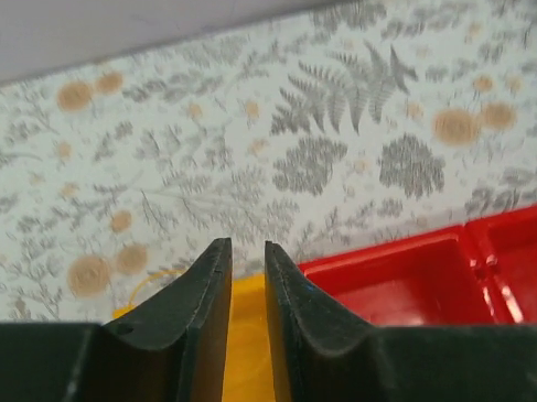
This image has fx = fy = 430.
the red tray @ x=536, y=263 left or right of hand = Right.
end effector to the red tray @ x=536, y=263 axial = 3.8 in.
